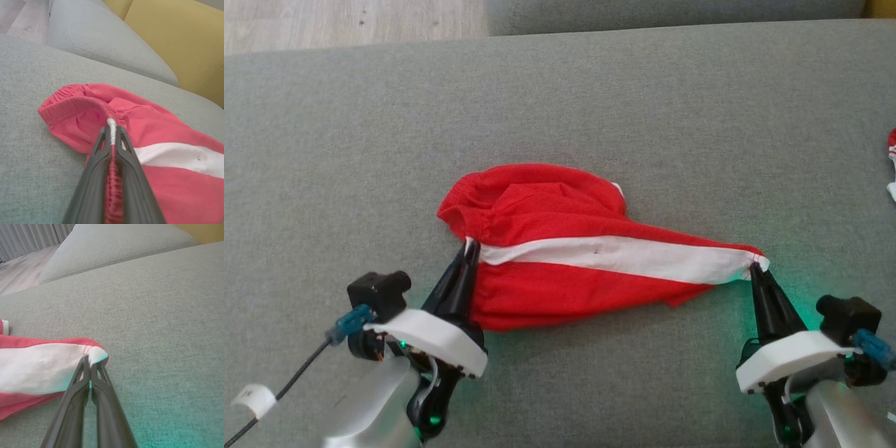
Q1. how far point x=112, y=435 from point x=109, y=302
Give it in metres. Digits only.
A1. 0.169

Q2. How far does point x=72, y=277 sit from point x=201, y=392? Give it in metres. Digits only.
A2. 0.306

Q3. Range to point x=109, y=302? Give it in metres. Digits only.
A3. 0.202

